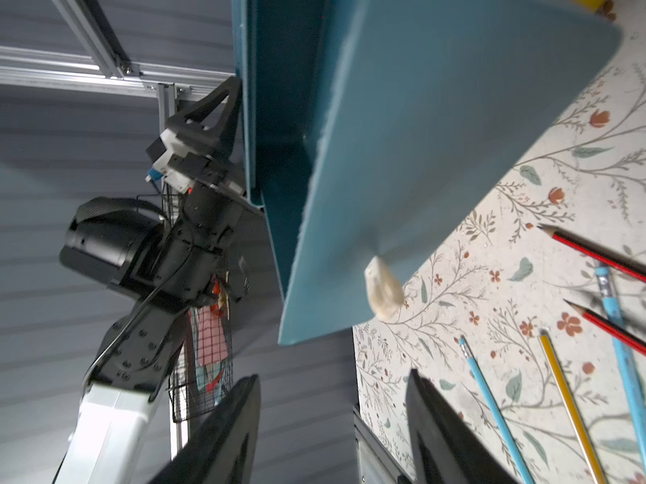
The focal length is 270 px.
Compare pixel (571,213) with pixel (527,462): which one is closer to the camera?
pixel (571,213)
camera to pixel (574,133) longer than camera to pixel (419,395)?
yes
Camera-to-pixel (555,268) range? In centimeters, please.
about 20.7 centimeters
